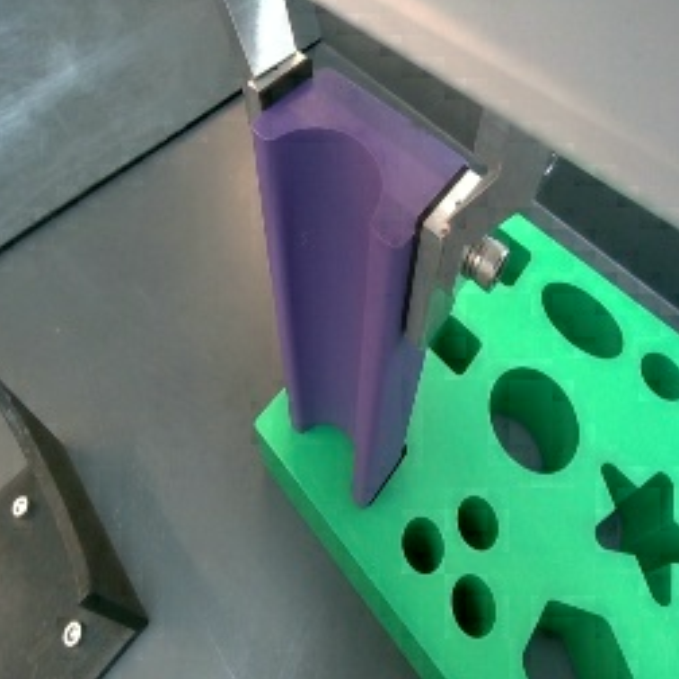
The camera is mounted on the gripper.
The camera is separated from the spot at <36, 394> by 11.9 in.
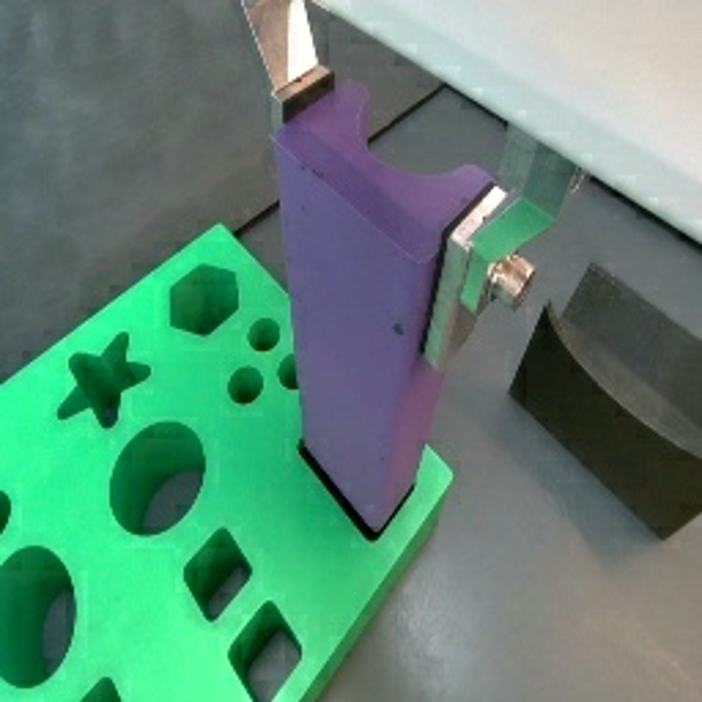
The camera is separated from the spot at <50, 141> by 12.5 in.
